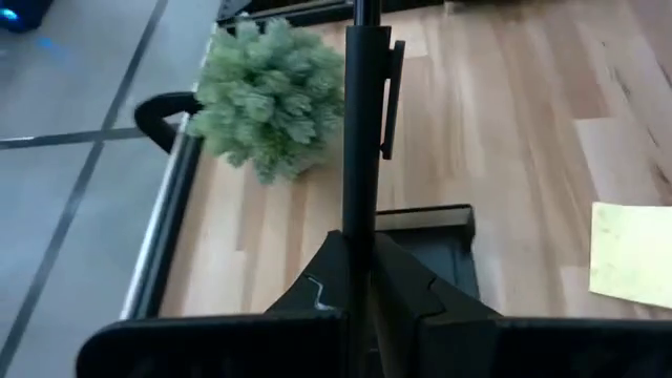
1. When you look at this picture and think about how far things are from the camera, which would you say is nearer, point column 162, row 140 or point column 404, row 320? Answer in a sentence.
Of point column 162, row 140 and point column 404, row 320, the camera is closer to point column 404, row 320.
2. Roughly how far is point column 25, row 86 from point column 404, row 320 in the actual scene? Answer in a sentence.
The real-world distance between point column 25, row 86 and point column 404, row 320 is approximately 3.03 meters.
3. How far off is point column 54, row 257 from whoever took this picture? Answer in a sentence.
The image puts point column 54, row 257 at a depth of 1.51 meters.
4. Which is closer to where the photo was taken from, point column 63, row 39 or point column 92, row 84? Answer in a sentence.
Of the two, point column 63, row 39 and point column 92, row 84, the one nearest the camera is point column 92, row 84.
